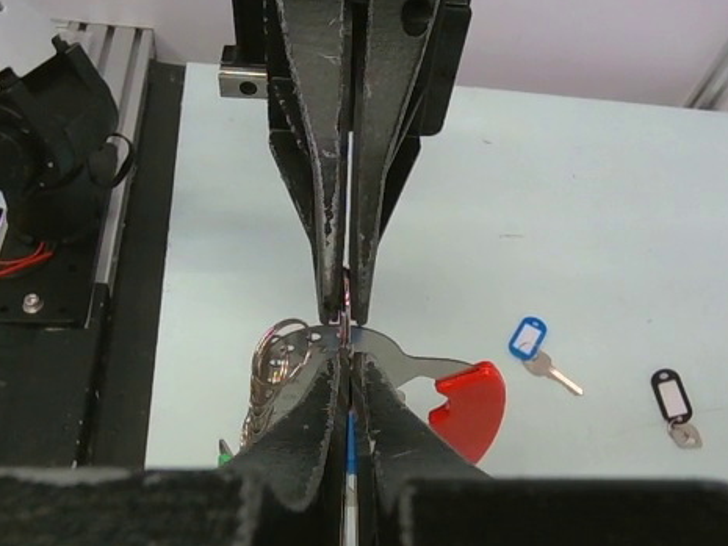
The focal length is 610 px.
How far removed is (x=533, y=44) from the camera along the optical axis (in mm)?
768

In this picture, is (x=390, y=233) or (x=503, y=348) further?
(x=390, y=233)

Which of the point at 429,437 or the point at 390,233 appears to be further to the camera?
the point at 390,233

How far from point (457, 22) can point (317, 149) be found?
0.057 metres

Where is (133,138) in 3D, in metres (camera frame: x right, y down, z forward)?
(-0.219, -0.128, 0.583)

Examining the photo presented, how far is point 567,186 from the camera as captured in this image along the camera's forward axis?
2.134ft

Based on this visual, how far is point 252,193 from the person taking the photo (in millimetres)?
563

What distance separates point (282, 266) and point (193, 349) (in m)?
0.107

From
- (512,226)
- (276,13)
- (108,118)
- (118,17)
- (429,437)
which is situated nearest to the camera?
(429,437)

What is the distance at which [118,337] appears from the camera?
1.484 feet

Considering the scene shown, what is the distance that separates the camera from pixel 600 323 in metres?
0.537

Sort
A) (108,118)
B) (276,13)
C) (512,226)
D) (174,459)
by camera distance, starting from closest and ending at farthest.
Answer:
(276,13) < (174,459) < (108,118) < (512,226)

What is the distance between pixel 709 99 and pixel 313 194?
2.745ft

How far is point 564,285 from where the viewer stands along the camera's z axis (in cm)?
55.7

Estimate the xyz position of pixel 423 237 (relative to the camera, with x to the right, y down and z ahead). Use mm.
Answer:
(54, -33, 565)

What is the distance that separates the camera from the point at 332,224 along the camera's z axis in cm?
16.6

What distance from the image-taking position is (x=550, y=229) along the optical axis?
1.978ft

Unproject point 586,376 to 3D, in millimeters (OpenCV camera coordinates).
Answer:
(181, 84, 497)

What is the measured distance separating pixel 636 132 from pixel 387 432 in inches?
29.51

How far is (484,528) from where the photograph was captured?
0.105 feet

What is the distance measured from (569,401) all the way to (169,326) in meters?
0.314

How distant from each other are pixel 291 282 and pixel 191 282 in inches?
3.15

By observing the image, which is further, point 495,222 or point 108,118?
point 495,222
